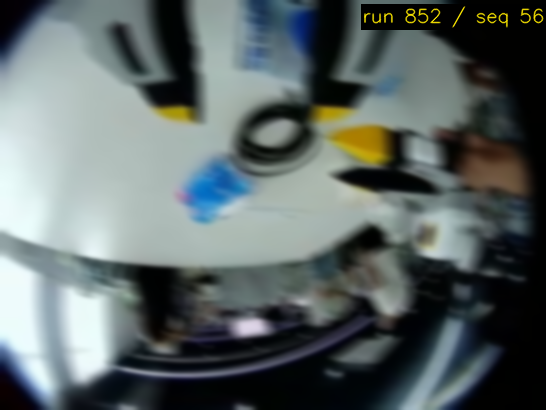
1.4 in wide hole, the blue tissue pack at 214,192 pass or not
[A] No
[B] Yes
[A] No
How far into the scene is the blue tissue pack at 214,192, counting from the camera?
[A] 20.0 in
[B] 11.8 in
[B] 11.8 in
